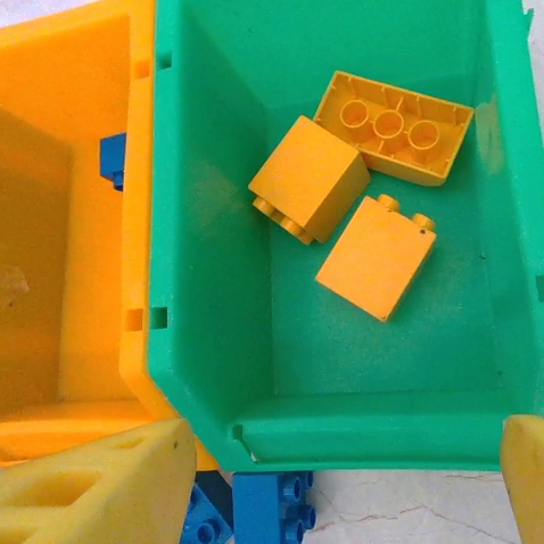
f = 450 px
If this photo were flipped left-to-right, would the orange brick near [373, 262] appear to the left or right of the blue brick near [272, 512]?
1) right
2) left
2) left
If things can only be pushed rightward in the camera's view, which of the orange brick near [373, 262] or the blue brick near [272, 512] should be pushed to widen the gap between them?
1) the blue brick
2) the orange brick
2) the orange brick
